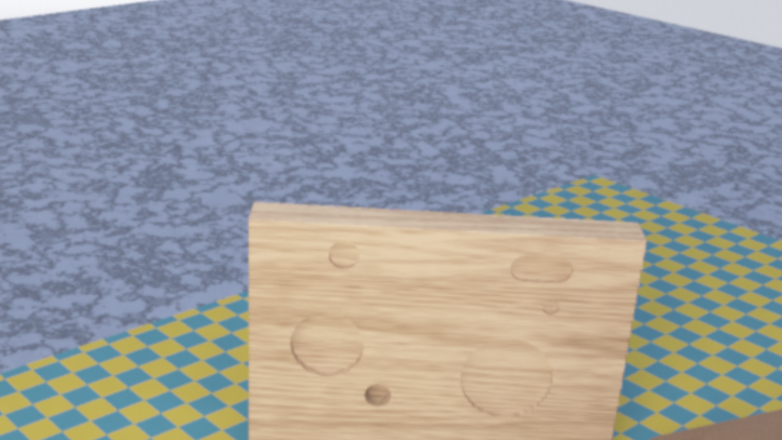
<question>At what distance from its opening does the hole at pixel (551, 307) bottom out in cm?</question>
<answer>0.3</answer>
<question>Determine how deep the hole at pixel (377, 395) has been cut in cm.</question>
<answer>1.2</answer>
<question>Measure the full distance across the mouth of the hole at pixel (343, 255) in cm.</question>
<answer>1.6</answer>
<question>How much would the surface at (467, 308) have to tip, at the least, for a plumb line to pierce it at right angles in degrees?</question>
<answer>90</answer>
